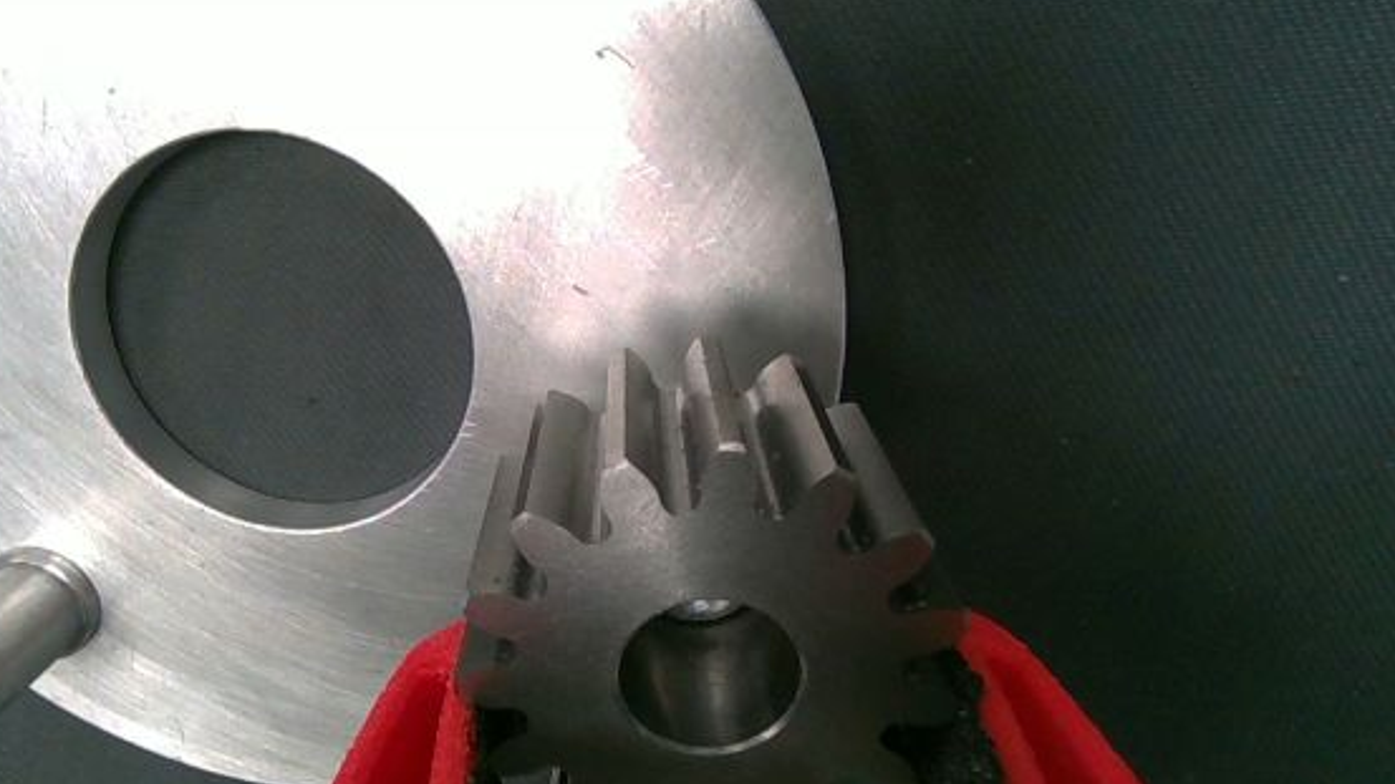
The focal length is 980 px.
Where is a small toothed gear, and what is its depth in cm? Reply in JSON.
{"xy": [705, 654], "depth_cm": 8.7}
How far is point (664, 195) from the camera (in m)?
0.107
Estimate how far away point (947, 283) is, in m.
0.114
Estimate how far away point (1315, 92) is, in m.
0.104
